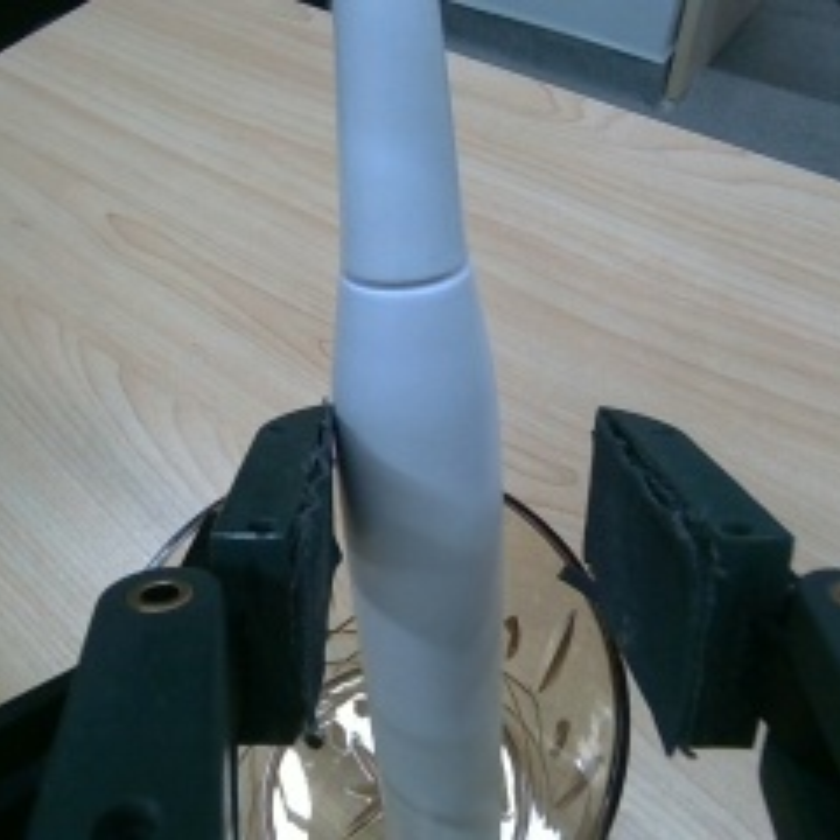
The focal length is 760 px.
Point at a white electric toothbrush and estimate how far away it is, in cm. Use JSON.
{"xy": [411, 379], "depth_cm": 8.5}
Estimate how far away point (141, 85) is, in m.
0.384
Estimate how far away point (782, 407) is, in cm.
25.0
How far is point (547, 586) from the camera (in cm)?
10.4
